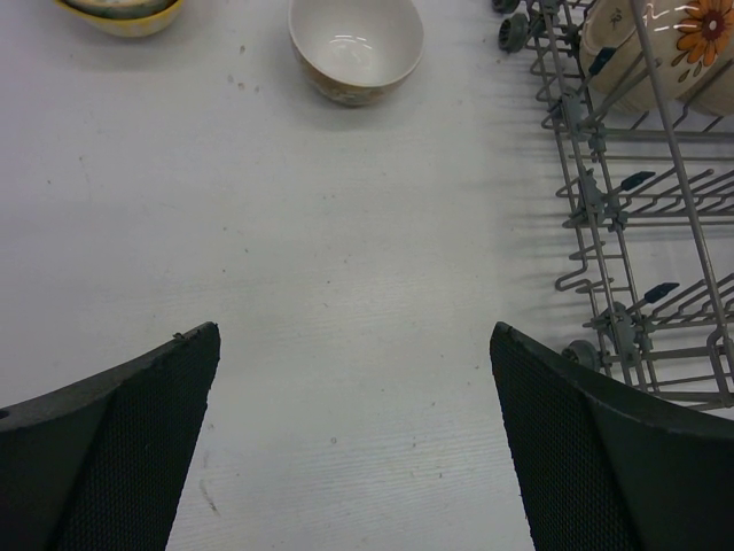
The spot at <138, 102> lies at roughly 14.7 inches from the camera.
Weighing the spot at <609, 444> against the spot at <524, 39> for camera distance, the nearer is the spot at <609, 444>.
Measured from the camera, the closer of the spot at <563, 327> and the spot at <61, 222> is the spot at <61, 222>.
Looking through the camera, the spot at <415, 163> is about 16.3 inches away.
